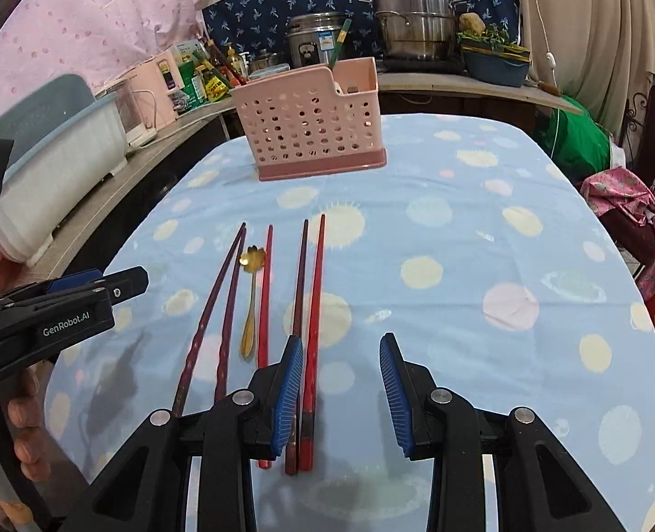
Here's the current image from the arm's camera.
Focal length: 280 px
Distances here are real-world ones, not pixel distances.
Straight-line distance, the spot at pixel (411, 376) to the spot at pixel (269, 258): 20.9cm.
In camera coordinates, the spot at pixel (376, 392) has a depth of 16.7cm.
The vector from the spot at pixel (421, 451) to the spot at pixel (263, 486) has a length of 13.2cm.
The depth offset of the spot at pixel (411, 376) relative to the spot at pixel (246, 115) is -24.3cm.
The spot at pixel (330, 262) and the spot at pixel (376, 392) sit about 12.6cm from each other.
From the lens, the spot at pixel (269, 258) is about 27.3cm away.
